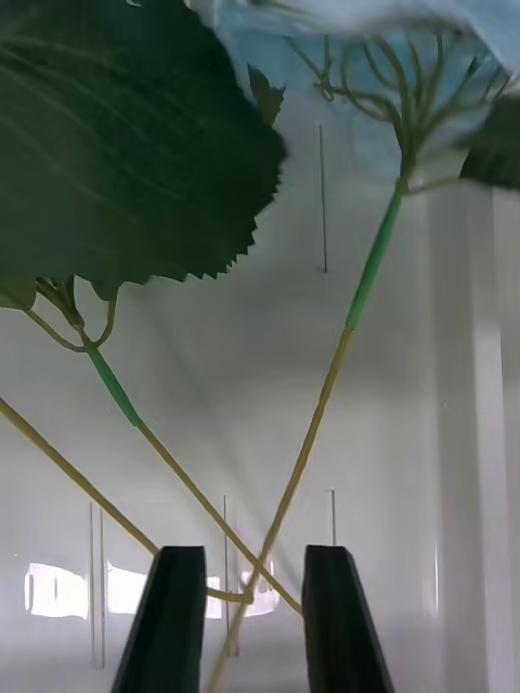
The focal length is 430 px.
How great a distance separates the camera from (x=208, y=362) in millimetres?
201

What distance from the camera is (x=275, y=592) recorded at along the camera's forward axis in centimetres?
20.0

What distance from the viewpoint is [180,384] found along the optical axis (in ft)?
0.653

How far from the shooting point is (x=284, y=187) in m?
0.206

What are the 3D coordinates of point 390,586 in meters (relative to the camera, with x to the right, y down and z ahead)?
(0.064, 0.116, 0.204)

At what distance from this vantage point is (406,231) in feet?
0.693

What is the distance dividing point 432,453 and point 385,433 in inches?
1.01

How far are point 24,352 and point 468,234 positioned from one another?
210 millimetres

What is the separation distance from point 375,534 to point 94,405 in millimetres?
147

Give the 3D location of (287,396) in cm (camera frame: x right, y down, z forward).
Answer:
(1.4, 2.4, 20.3)

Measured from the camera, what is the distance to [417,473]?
0.207 meters

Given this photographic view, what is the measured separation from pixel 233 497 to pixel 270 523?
0.071ft

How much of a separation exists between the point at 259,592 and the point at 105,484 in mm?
88

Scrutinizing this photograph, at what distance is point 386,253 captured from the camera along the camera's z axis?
0.210m

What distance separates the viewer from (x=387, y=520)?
0.673 ft

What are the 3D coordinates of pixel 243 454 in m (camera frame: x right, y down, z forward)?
(-0.007, 0.051, 0.201)

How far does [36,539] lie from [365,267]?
0.655 ft

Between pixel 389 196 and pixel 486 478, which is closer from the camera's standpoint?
pixel 486 478

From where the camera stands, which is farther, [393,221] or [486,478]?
[393,221]

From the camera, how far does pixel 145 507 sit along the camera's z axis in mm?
196
